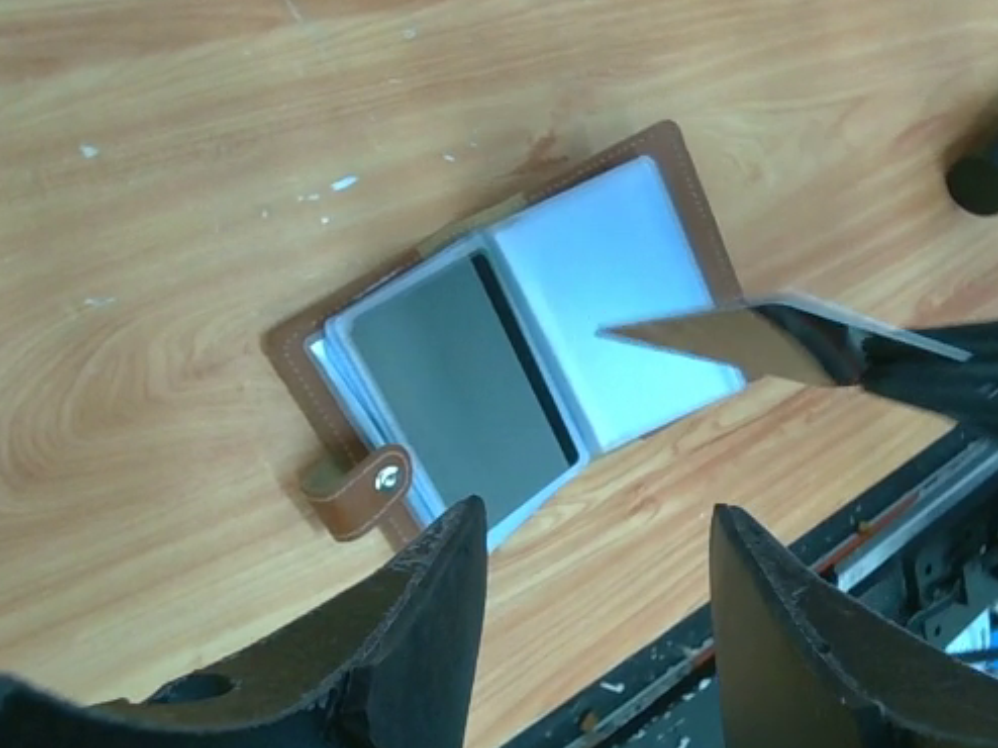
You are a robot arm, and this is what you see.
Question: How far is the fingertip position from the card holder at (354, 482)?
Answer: 136 millimetres

